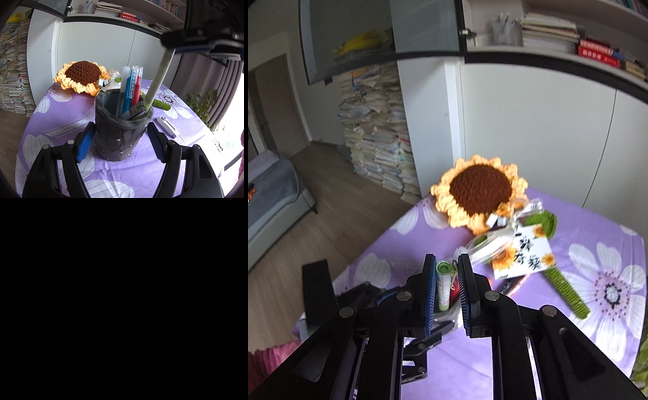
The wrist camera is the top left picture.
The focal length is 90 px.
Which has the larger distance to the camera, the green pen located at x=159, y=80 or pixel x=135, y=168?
pixel x=135, y=168

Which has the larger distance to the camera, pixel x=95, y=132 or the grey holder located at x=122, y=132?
pixel x=95, y=132

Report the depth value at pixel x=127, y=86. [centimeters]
Around 12.3 centimeters.

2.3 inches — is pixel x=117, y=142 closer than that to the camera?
nope

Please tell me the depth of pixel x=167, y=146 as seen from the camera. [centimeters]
It's roughly 7.1 centimeters from the lens.

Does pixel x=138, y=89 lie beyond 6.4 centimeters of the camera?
yep

